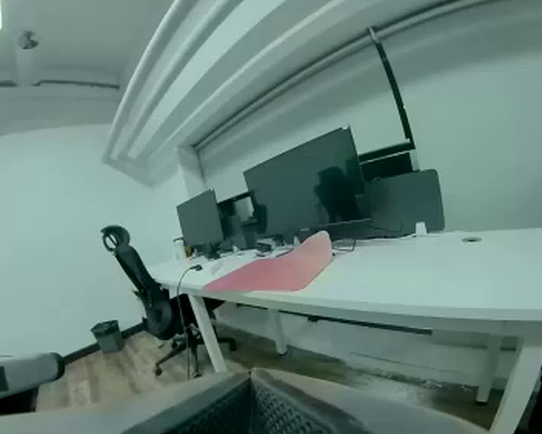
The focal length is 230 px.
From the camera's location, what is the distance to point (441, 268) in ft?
1.679

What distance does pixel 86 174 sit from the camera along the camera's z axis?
214.7 centimetres

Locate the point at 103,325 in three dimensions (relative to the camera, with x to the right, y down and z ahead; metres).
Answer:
(-1.724, 1.073, 1.887)

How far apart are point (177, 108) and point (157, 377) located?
2160 millimetres

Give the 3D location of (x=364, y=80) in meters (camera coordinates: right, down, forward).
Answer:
(0.498, -0.739, 1.156)

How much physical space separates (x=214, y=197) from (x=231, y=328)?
1.238 meters

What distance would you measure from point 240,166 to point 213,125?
17.12 inches

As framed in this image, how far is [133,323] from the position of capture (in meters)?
2.182

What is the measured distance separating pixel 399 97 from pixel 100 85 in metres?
3.373

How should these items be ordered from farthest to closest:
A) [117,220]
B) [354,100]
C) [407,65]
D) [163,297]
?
1. [117,220]
2. [163,297]
3. [354,100]
4. [407,65]

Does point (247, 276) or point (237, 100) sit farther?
point (237, 100)

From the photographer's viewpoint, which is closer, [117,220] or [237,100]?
[237,100]

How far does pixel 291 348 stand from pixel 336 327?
36.0cm

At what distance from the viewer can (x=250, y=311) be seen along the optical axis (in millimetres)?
2112

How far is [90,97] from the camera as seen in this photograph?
2375 millimetres

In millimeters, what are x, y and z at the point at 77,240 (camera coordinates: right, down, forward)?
(-1990, 186, 1958)

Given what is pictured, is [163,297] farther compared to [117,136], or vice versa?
[117,136]

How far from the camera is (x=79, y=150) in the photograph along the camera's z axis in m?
2.123

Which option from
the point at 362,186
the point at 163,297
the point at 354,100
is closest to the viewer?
the point at 362,186

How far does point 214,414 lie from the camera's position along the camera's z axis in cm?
6.1

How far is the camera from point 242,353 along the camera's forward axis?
152.6cm

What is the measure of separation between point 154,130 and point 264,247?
1693mm

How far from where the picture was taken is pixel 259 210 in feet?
4.048
